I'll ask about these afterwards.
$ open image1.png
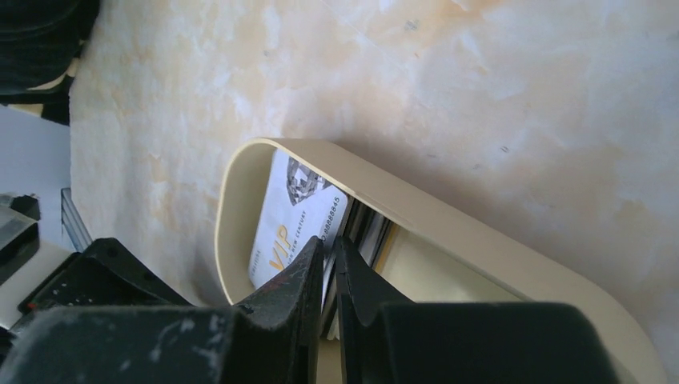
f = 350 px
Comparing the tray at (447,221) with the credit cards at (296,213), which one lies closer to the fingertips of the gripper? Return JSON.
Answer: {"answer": "credit cards"}
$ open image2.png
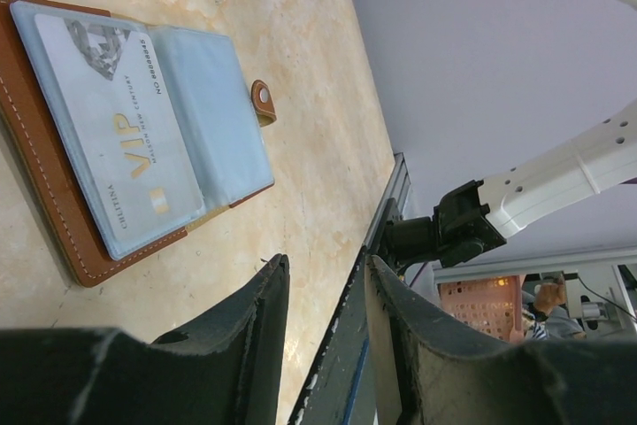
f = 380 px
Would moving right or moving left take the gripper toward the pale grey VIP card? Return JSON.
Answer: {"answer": "left"}
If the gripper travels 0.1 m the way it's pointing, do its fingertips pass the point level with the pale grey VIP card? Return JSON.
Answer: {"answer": true}
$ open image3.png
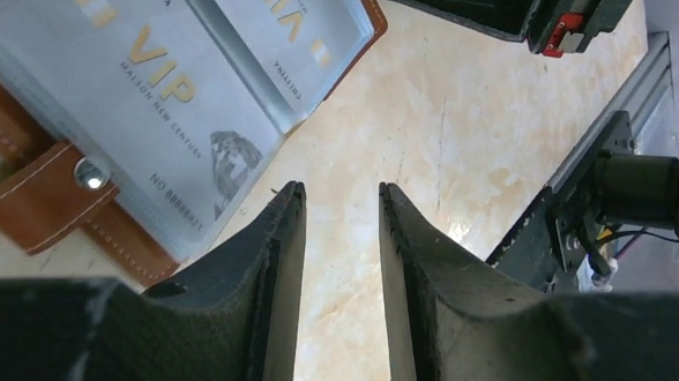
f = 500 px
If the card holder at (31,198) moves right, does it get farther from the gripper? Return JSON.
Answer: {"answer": false}
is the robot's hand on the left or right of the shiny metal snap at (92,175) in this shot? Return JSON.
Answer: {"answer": "right"}
